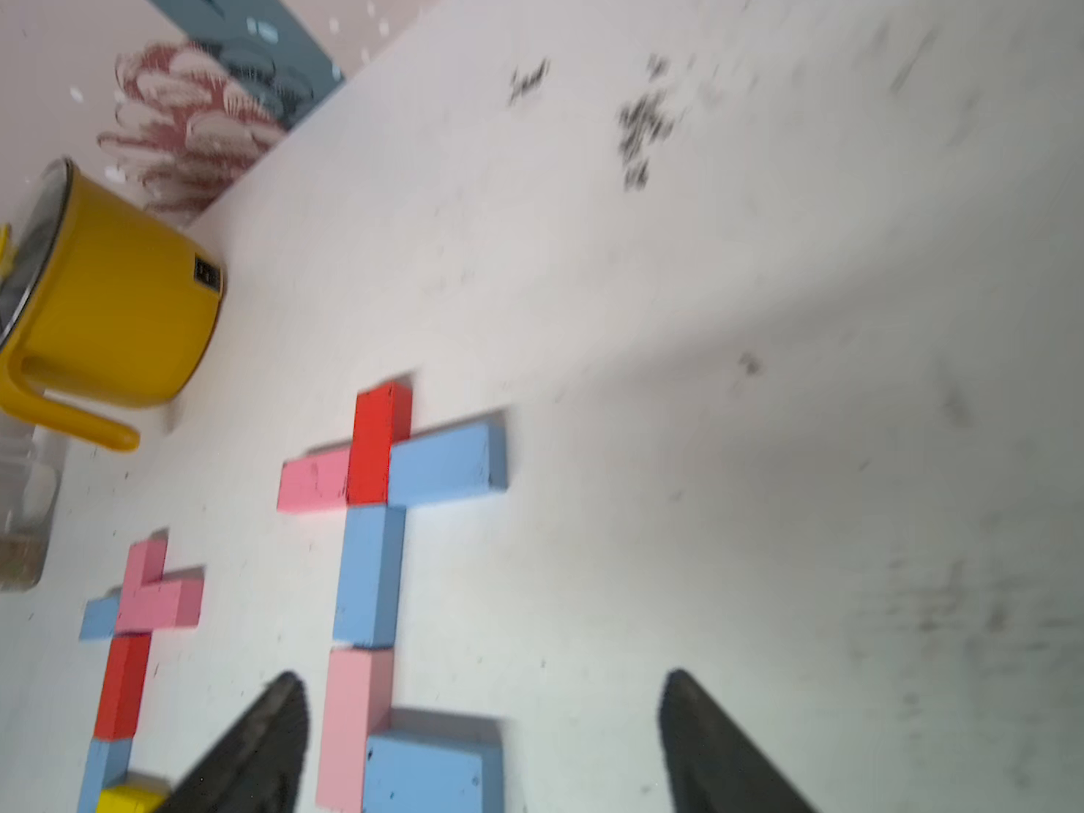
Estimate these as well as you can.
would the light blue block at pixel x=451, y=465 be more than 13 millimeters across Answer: yes
